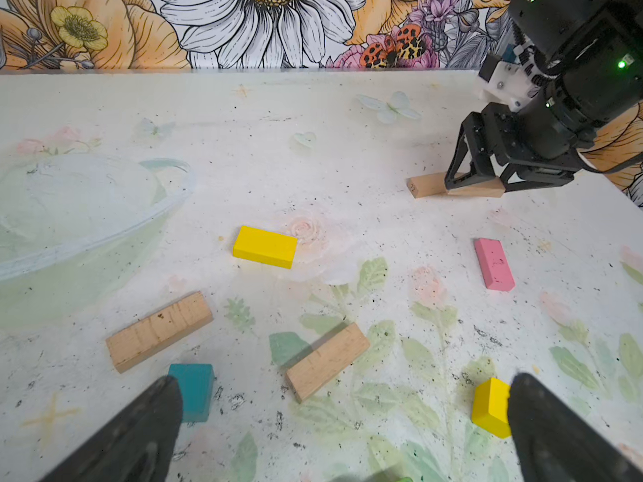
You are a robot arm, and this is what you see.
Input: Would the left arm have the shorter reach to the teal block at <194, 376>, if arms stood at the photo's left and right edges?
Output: yes
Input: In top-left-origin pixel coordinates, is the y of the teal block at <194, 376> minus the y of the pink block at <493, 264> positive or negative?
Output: positive
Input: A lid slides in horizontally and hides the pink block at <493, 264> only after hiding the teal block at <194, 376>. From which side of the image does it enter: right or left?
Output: left
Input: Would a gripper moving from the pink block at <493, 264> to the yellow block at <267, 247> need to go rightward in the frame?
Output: no
